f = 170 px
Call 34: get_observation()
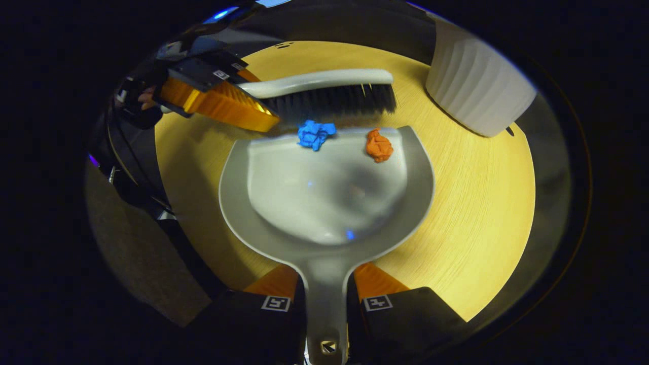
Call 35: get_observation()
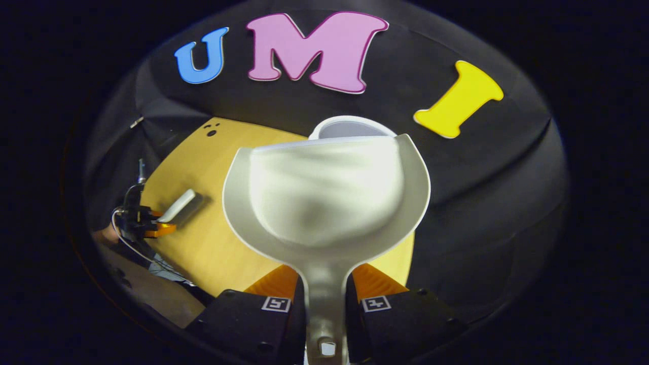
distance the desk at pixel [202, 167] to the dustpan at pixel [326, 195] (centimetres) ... 51
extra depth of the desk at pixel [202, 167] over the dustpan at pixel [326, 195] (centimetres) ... 26
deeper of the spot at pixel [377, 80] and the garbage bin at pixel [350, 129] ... garbage bin at pixel [350, 129]
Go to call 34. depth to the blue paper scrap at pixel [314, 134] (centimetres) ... 17
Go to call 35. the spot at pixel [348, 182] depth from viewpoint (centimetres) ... 18
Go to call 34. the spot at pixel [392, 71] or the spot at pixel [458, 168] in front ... spot at pixel [458, 168]
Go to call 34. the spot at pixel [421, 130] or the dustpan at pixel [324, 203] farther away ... spot at pixel [421, 130]
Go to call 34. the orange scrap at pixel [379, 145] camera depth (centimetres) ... 17
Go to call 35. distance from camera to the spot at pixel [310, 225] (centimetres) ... 17
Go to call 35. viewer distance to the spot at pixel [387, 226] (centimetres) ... 15
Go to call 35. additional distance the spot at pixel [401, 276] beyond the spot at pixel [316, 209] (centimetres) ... 16
